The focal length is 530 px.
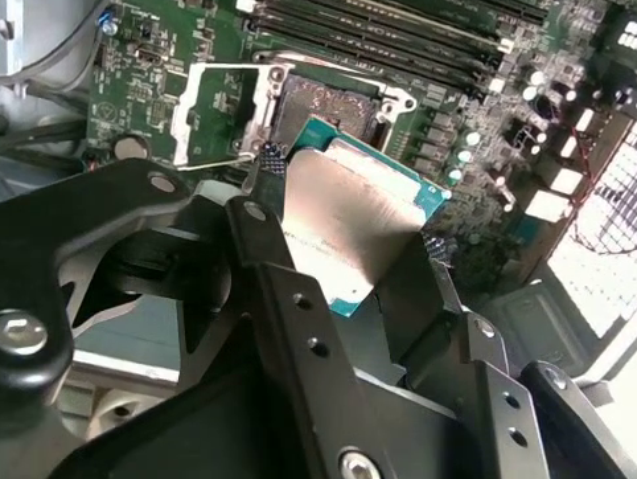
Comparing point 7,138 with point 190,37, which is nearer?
point 190,37

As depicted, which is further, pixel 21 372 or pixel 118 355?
pixel 118 355

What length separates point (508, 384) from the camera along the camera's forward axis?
9.7 centimetres

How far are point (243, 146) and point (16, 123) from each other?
158mm

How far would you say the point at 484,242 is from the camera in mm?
380

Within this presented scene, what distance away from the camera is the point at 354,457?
0.213 ft

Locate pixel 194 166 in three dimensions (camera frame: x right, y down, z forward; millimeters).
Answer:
(-81, -48, 345)

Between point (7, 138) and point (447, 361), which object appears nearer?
point (447, 361)

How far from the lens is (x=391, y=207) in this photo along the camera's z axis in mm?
146

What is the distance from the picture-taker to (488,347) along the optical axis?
0.114 m

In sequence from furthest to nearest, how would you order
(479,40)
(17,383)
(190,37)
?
(190,37) → (479,40) → (17,383)

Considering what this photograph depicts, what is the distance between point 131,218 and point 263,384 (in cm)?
3.9

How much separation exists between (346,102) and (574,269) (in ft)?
0.557

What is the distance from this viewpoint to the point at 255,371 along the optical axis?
0.078 metres

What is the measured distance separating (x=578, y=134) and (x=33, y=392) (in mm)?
336

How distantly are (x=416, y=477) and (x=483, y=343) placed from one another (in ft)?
0.151

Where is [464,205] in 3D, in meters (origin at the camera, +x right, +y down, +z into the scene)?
(0.100, -0.023, 0.364)

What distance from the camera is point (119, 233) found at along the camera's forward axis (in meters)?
0.092

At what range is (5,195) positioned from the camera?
1.083ft

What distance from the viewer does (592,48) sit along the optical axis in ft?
1.026

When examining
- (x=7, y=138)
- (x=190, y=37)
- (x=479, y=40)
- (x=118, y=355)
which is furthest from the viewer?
(x=7, y=138)

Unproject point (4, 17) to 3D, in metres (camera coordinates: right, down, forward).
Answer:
(-0.134, -0.095, 0.221)

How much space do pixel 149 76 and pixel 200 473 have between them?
0.976 feet
